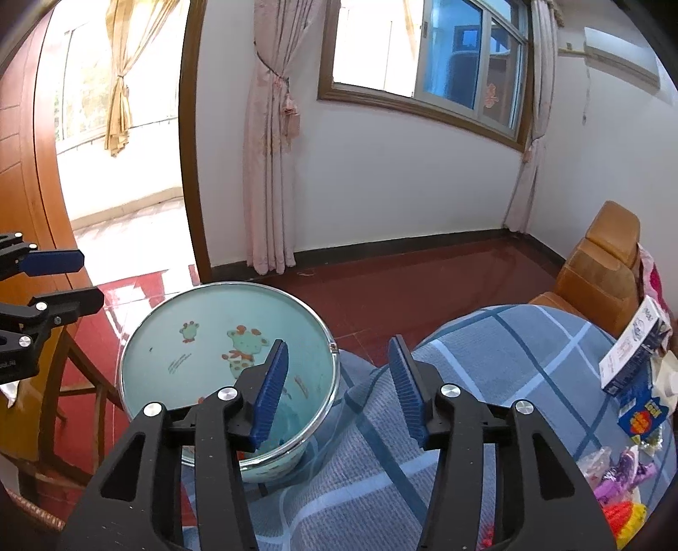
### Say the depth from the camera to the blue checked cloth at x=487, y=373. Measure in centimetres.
~21.1 centimeters.

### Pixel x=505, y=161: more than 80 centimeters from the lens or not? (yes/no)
Yes.

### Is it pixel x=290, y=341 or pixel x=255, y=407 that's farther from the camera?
Pixel x=290, y=341.

